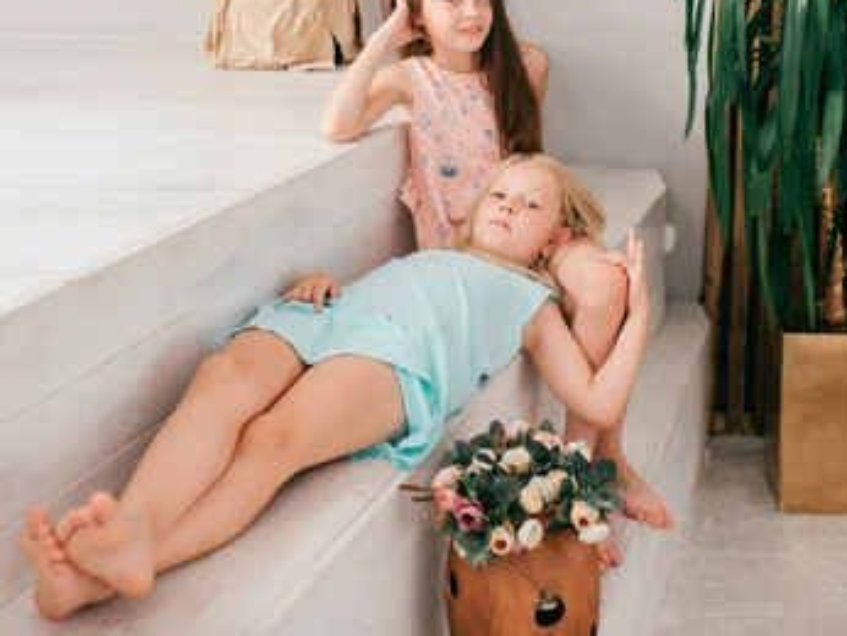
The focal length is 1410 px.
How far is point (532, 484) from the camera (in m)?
1.741
